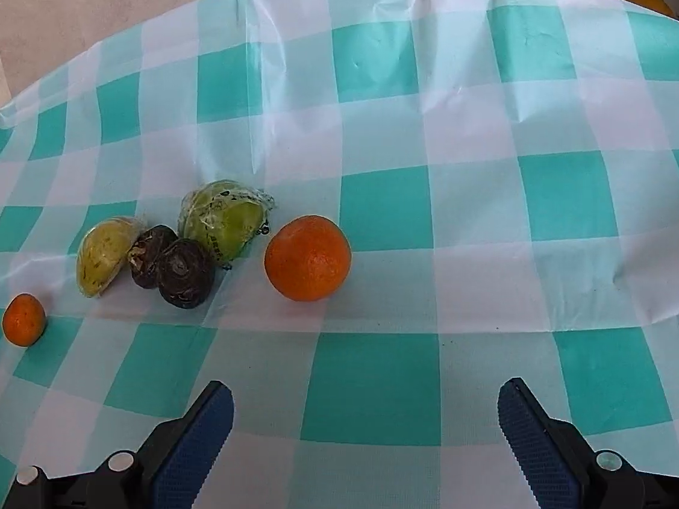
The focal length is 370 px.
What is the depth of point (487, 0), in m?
0.189
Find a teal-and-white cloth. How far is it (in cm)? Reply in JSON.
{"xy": [574, 196], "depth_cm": 19.4}
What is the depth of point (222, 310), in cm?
19.8
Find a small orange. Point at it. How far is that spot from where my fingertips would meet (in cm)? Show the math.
Where the fingertips would meet: at (370, 390), depth: about 12.9 cm
Small orange: at (309, 255), depth: about 17.7 cm
Forward = object depth - fingertip depth = 17.7 - 12.9 = 4.8 cm
Right of the fingertips: about -2.9 cm
Down from the fingertips: about -5.2 cm
Total distance = sqrt(forward^2 + right^2 + down^2) = sqrt(4.8^2 + (-2.9)^2 + (-5.2)^2) = 7.6 cm
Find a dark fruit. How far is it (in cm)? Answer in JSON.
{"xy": [185, 269], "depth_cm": 19.5}
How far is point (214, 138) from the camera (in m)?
0.248
